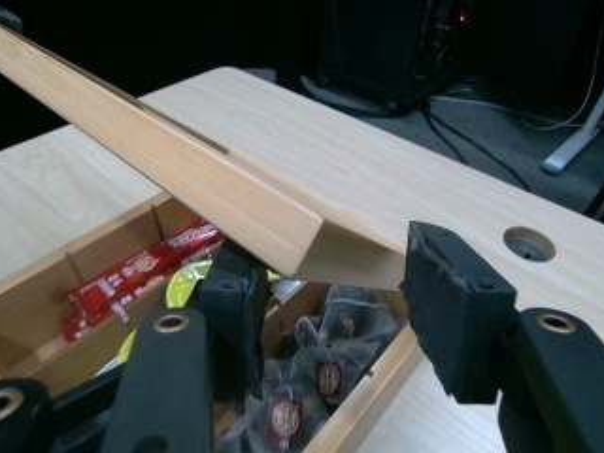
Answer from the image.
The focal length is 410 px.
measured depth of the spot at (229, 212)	8.3 centimetres.
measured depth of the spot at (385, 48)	168.5 centimetres.
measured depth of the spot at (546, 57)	154.7 centimetres.
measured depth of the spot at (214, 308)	7.0 centimetres.
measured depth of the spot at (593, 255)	40.2 centimetres.
